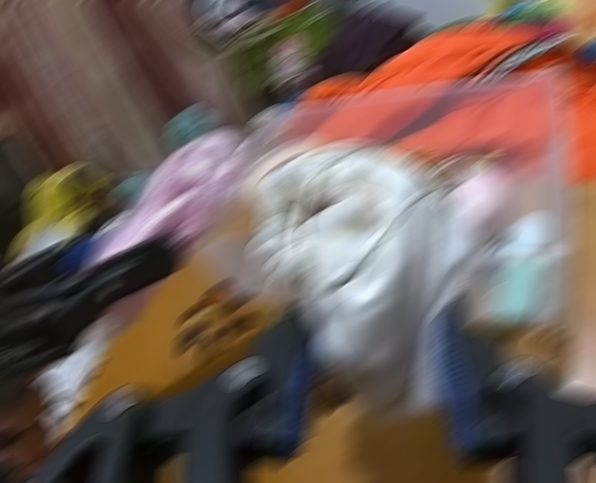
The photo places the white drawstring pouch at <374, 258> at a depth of 9.9 cm.
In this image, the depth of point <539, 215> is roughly 24.6 cm.
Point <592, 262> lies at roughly 20.8 cm from the camera.
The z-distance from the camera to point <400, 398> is 11.1 cm.
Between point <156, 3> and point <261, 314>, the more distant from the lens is point <156, 3>.
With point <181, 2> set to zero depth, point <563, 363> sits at -158.5 cm.
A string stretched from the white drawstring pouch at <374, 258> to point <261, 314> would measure 22.2 cm.
